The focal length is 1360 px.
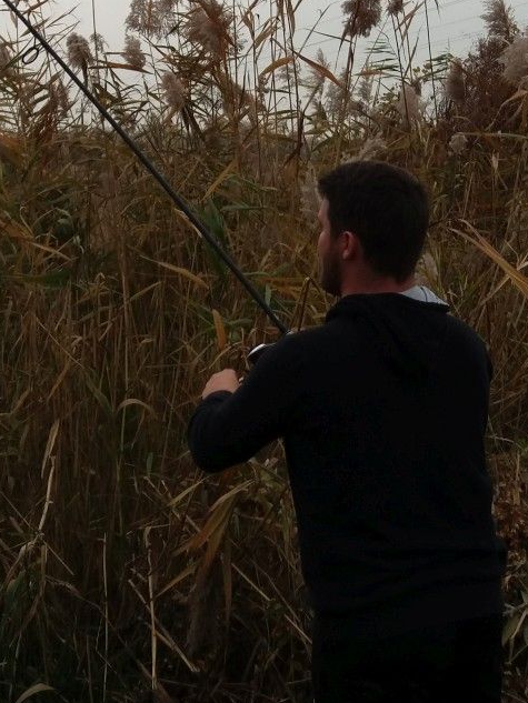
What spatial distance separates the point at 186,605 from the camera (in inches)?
149

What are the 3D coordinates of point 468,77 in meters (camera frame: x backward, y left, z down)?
(-5.26, -0.79, -1.06)

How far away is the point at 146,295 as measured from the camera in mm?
4096

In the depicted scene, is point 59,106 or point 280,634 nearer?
point 280,634

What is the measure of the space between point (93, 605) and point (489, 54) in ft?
12.5

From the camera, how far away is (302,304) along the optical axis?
3.94 meters

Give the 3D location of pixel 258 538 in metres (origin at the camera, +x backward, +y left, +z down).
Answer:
(-3.75, 0.02, 0.49)

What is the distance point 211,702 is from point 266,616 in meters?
0.29

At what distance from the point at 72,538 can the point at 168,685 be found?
465mm

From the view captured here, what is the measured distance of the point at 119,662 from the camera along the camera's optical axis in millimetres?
3811

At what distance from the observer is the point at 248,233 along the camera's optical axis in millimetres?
4211

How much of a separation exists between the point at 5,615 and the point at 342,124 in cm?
192

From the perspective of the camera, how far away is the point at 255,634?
149 inches

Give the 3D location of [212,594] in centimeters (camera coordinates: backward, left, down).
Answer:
(-372, 14, 64)

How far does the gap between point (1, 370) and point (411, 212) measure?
1.93 m

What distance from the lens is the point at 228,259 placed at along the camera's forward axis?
303cm

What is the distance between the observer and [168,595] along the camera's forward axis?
3.83 metres

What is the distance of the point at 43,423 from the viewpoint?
12.7 feet

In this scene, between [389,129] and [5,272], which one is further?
[389,129]

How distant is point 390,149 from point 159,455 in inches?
56.8
